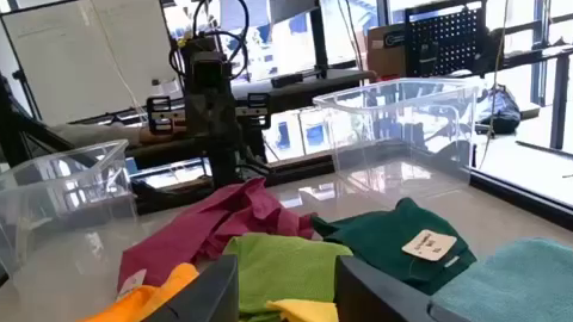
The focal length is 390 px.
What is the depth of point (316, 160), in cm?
78.7
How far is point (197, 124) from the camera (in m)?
0.54
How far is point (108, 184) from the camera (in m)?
0.54
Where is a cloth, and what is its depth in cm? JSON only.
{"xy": [375, 233], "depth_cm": 39.4}
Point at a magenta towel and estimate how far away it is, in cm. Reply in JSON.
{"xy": [240, 210], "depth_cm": 55.3}
